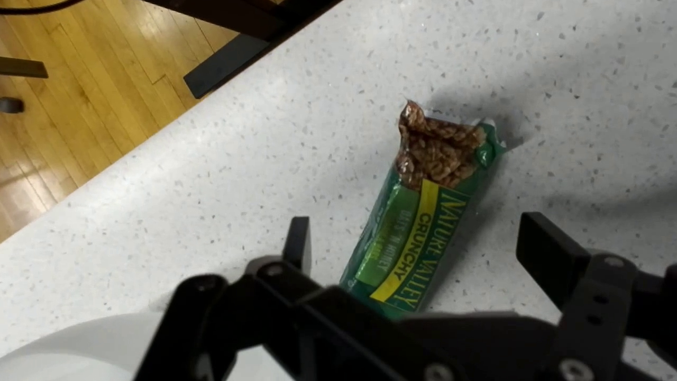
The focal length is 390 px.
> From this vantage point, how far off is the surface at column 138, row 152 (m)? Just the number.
0.248
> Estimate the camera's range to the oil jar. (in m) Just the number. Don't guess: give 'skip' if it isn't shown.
skip
